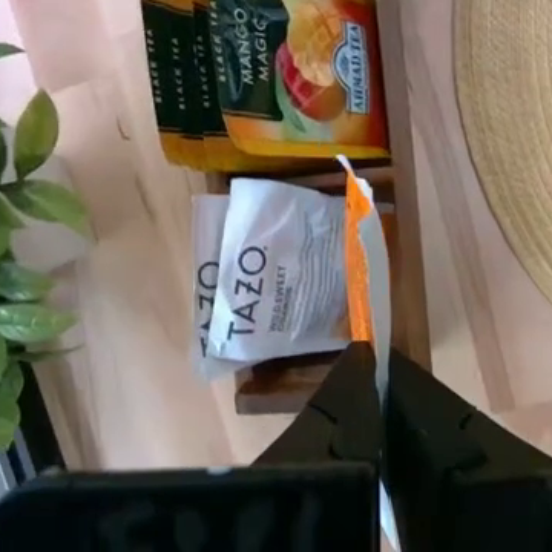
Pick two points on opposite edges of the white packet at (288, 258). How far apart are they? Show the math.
True size ≈ 6.2 cm
Edge pixels: (275, 356), (299, 187)
Size in the image = √((299 − 275)² + (356 − 187)²) = 171 px
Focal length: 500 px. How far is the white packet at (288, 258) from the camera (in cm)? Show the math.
Distance from the camera = focal length × true size / size in the image = 500 × 6.2 / 171 = 18.1 cm
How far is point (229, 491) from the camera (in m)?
0.036
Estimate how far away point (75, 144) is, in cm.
24.7
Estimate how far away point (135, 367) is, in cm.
26.0
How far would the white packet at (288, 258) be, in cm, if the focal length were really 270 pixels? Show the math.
Distance from the camera = focal length × true size / size in the image = 270 × 6.2 / 171 = 9.8 cm
